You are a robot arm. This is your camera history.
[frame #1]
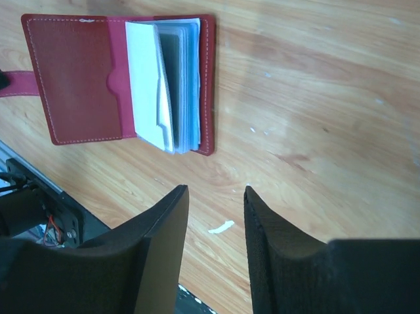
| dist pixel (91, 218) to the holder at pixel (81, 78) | 22.6 centimetres |
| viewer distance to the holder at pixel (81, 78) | 23.2 centimetres |
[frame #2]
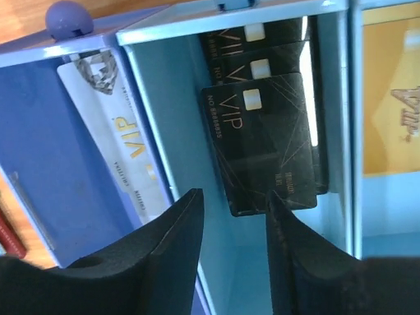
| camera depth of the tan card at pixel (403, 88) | 17.6 centimetres |
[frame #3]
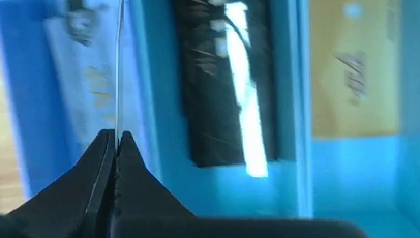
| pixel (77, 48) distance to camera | 27.4 centimetres |
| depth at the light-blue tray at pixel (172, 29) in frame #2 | 11.3 centimetres |
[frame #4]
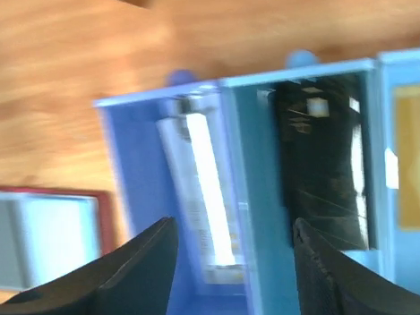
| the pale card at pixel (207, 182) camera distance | 28.2 centimetres |
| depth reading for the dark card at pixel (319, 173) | 25.1 centimetres |
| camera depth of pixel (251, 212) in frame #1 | 10.3 centimetres |
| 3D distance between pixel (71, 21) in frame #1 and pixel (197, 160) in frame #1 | 14.2 centimetres |
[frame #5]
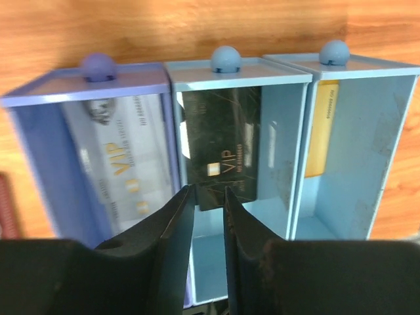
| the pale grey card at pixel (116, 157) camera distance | 21.3 centimetres |
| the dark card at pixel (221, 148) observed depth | 22.4 centimetres |
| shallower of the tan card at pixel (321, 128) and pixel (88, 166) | pixel (88, 166) |
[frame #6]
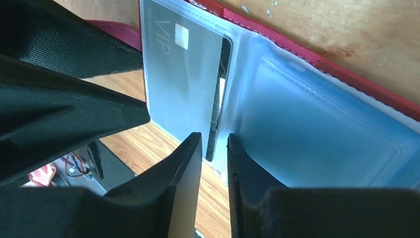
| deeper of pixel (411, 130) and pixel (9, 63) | pixel (9, 63) |
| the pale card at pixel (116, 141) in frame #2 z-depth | 21.7 centimetres |
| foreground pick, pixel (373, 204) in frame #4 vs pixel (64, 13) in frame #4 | pixel (373, 204) in frame #4 |
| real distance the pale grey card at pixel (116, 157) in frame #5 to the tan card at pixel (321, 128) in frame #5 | 17.4 centimetres |
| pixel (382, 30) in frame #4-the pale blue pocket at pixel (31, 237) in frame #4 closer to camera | pixel (382, 30) in frame #4 |
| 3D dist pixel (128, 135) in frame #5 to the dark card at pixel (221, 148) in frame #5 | 7.1 centimetres |
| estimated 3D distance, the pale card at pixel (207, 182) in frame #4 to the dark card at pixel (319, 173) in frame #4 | 8.1 centimetres |
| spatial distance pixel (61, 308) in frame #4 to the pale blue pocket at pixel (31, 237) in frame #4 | 32.3 centimetres |
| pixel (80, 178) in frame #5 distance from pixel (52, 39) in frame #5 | 9.5 centimetres |
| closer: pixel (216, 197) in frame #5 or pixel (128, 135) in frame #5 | pixel (128, 135) in frame #5 |
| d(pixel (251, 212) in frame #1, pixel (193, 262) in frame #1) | 21.4 centimetres |
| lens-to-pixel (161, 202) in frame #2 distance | 23.7 centimetres |
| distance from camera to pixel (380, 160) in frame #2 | 20.0 centimetres |
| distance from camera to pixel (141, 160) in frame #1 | 29.1 centimetres |
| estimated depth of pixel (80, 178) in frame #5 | 21.0 centimetres |
